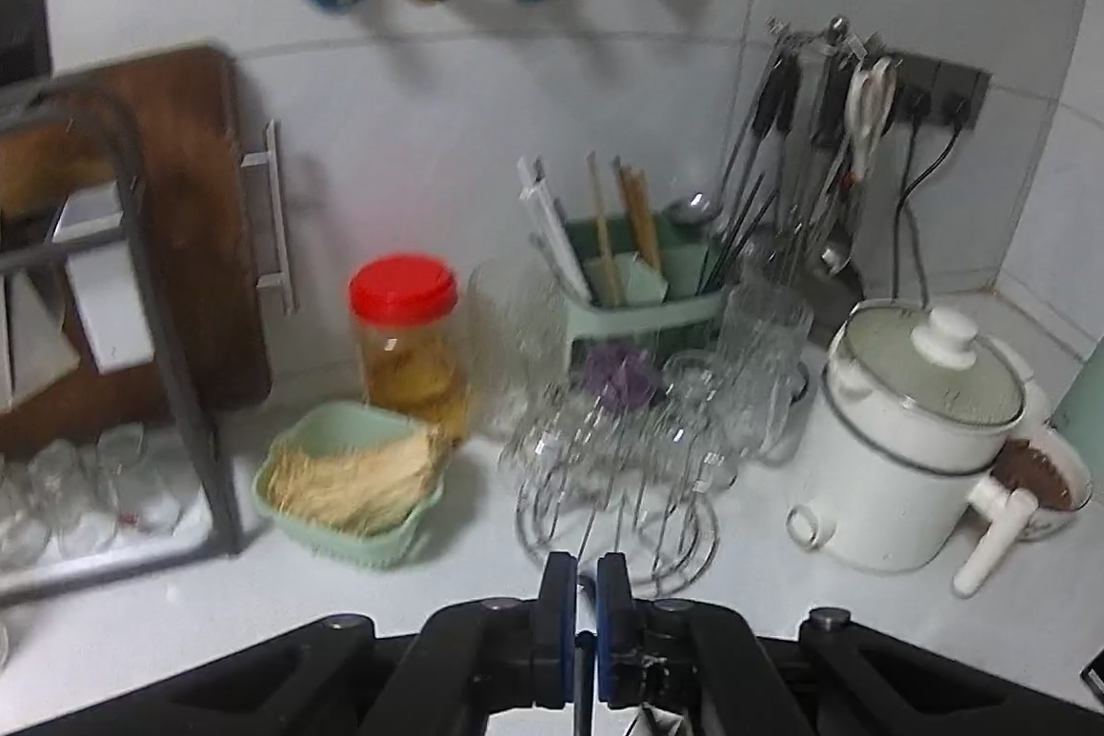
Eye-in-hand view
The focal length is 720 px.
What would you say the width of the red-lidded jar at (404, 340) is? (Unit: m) 0.084 meters
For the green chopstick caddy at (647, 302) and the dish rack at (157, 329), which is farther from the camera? the green chopstick caddy
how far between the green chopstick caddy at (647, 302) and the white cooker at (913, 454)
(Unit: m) 0.272 meters
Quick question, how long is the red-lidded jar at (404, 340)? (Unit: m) 0.143 meters
